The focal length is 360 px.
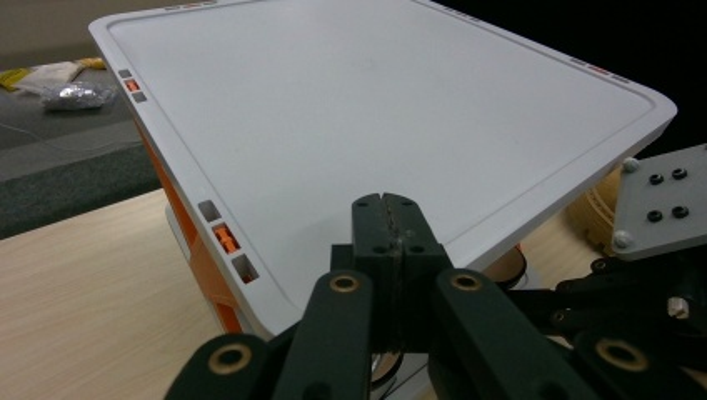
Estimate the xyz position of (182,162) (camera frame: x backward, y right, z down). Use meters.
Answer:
(-0.131, -0.062, -0.014)

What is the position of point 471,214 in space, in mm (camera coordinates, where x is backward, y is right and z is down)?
(-109, 36, 4)

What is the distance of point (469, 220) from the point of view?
0.106 meters

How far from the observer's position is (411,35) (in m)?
0.241

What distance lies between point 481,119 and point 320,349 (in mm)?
148

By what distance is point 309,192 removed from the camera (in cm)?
11.3

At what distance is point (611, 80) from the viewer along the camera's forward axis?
0.208 m

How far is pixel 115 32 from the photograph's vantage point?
0.212 meters

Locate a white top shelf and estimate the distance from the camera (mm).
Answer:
(376, 107), 173 mm

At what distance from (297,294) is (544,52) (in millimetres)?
233

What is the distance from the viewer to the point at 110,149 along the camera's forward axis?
53.48 inches

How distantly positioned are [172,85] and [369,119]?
0.095m

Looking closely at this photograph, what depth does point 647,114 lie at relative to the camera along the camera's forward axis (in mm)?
181

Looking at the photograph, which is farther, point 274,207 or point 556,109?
point 556,109

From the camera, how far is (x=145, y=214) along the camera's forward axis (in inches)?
13.18

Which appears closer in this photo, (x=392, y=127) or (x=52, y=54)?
(x=392, y=127)

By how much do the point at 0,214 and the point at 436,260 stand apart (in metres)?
1.515

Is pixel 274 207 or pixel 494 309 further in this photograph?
pixel 274 207
